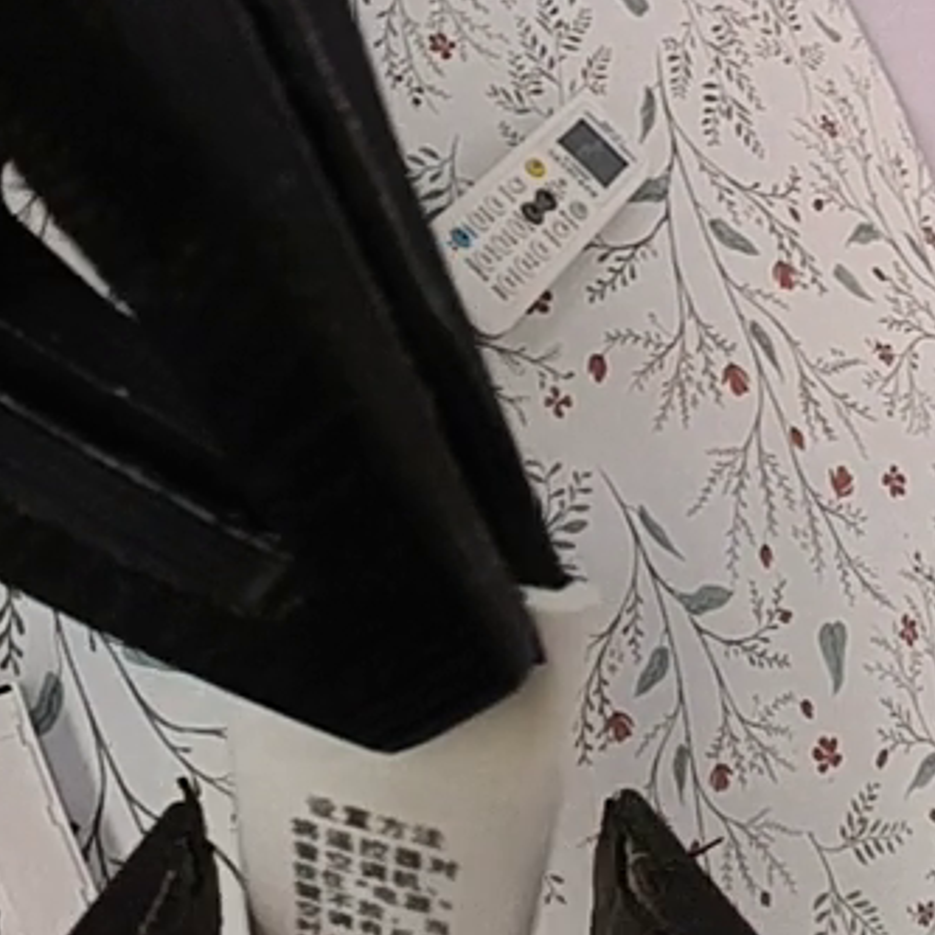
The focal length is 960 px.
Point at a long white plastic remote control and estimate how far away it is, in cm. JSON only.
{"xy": [548, 197], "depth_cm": 38.0}
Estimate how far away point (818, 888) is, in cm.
33.0
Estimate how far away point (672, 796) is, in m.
0.326
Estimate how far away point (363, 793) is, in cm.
7.0
